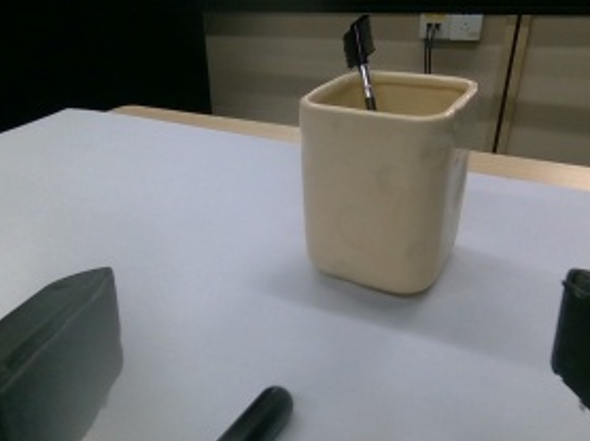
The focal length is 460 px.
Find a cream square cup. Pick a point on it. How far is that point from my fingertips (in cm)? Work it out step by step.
Where the fingertips would meet: pixel (330, 280), depth ≈ 11.2 cm
Cream square cup: pixel (383, 155), depth ≈ 22.4 cm
Forward = object depth − fingertip depth = 22.4 − 11.2 = 11.2 cm
Right of the fingertips ≈ 3.4 cm
Down from the fingertips ≈ -5.4 cm
Straight-line distance = √(forward² + right² + down²) = √(11.2² + 3.4² + (-5.4)²) = 12.9 cm
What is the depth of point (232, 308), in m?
0.273
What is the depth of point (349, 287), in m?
0.284
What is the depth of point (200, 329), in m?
0.260
